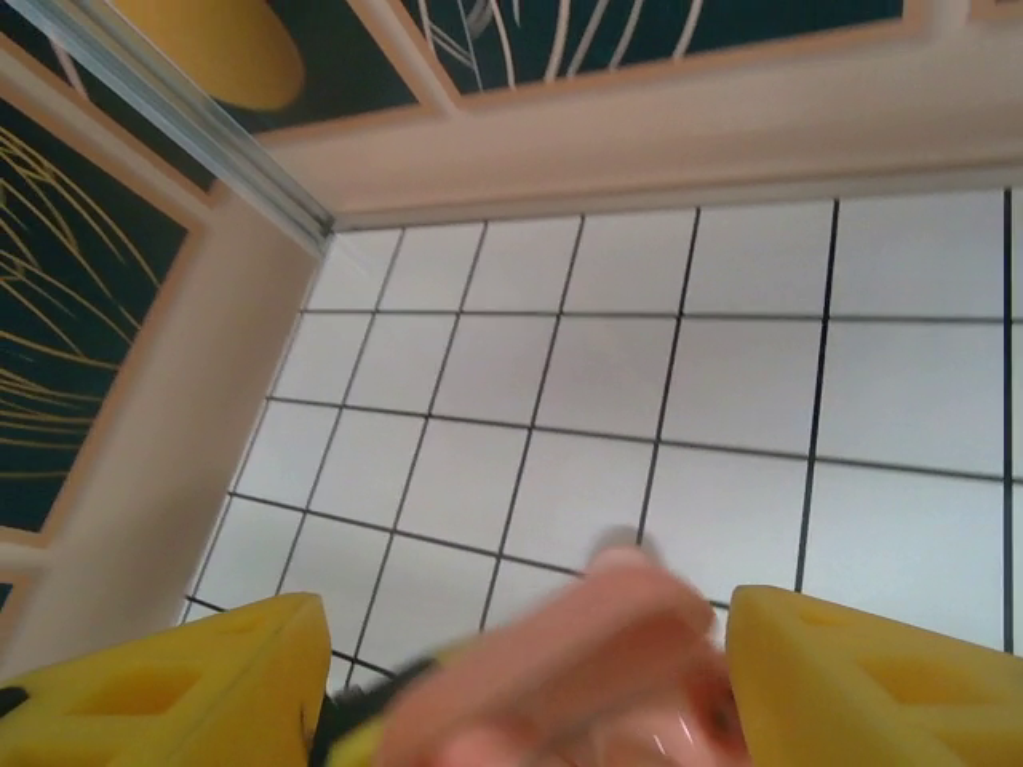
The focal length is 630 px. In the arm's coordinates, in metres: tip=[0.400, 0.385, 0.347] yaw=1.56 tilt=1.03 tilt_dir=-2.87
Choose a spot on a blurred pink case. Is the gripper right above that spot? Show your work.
Blurred pink case: pixel (592, 655)
Where the gripper would land: (525, 623)
Gap right in the image ≈ 0.008 m
Gap up in the image ≈ -0.004 m
Image right, in the arm's axes = (cos(yaw), sin(yaw)) = (cos(1.56), sin(1.56)) = (0.011, 1.000)
Image up, in the arm's axes = (-sin(yaw), cos(yaw)) = (-1.000, 0.011)
Move = gap right × image right + gap up × image up = 0.008 × (0.011, 1.000) + (-0.004) × (-1.000, 0.011) = (0.004, 0.008) m
Goal = tip + move = (0.400, 0.385) + (0.004, 0.008) = (0.404, 0.393) m
Distance to move = √(0.004² + 0.008²) = 0.009 m
Lined up (within 0.02 m)? 0.009 < 0.02, so yes
